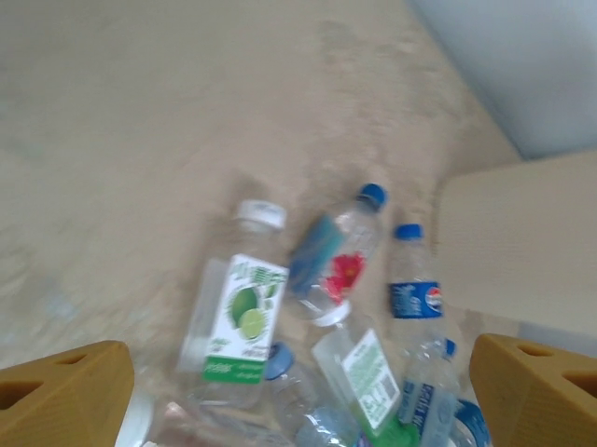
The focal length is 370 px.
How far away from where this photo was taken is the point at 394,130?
47.7cm

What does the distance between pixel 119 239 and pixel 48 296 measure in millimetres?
56

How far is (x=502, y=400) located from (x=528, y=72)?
76.4 centimetres

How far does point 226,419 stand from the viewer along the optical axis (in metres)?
0.308

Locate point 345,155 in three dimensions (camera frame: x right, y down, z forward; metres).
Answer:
(0.058, -0.076, 0.416)

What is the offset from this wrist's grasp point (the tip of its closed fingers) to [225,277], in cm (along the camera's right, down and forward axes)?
(-5.3, 0.8, 17.7)

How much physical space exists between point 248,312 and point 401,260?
0.769 ft

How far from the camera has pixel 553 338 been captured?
73.3 centimetres

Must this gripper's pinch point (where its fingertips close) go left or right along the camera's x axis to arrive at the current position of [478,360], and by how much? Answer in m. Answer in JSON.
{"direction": "right", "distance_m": 0.045}

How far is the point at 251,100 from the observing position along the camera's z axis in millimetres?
338

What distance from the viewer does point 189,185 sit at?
29.6 cm

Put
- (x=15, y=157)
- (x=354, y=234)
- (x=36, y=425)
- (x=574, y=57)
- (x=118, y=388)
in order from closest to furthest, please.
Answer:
(x=36, y=425) < (x=118, y=388) < (x=15, y=157) < (x=354, y=234) < (x=574, y=57)

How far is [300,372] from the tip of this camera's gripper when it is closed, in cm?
26.0

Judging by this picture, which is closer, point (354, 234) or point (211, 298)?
point (211, 298)

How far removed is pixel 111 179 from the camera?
0.259 metres

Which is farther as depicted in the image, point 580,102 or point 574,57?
point 580,102

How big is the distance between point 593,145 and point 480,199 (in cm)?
52.0

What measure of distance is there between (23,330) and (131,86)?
0.181 meters

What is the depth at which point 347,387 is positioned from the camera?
1.157 feet

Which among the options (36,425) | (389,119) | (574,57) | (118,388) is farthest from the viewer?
(574,57)

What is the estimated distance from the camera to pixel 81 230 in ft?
0.807

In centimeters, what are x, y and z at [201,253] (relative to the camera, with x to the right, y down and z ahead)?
(-7.7, 2.7, 30.0)

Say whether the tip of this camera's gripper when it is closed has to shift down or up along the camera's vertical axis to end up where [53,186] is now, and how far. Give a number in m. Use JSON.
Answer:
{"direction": "up", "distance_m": 0.057}

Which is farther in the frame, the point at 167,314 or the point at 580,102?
the point at 580,102

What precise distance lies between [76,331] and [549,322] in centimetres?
49.2

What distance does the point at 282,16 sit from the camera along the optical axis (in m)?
0.364

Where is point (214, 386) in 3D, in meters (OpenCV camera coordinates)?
(-0.063, 0.129, 0.280)
